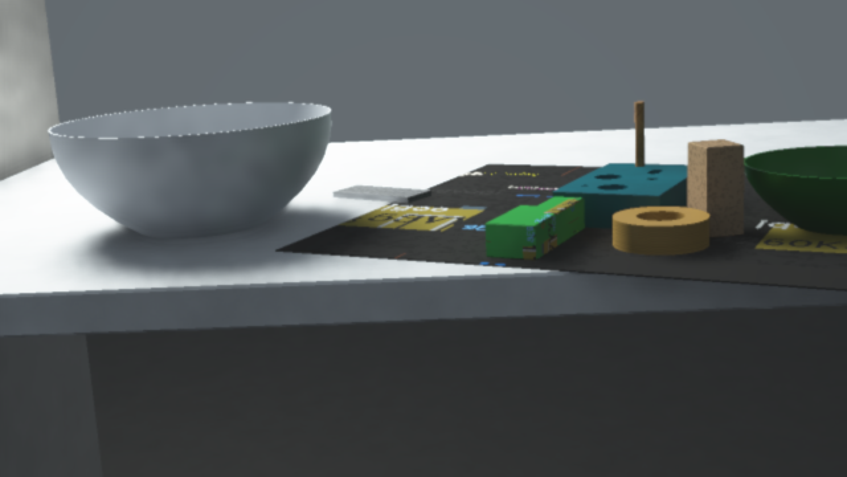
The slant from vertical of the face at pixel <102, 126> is 4°.
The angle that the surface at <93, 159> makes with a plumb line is 10°.
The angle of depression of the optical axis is 13°.
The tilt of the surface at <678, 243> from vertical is 0°.
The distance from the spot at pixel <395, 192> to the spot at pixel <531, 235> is 25.8 centimetres.
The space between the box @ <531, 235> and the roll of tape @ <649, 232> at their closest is 3.2 centimetres.
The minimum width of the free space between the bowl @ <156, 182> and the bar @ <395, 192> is 4.7 centimetres.
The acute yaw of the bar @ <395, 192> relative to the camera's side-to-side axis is 34°.
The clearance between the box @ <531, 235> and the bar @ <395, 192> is 15.2 centimetres.
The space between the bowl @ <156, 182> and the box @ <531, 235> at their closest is 16.6 centimetres.
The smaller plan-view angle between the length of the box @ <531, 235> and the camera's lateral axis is 63°.
